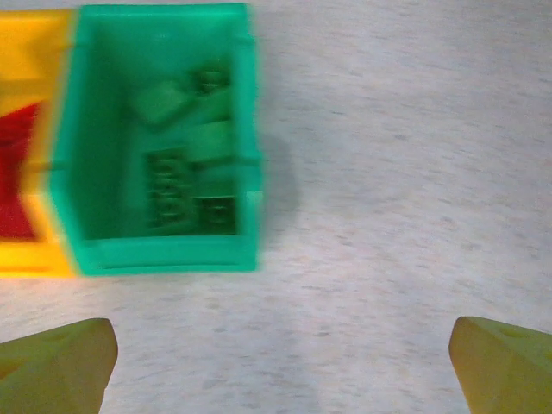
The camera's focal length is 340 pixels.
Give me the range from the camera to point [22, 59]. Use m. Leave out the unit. 0.266
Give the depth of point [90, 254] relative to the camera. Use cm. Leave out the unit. 21.2
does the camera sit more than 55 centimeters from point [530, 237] No
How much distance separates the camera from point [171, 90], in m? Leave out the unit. 0.283
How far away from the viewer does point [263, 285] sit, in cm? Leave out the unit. 25.2
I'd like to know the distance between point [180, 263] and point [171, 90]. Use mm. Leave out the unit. 152
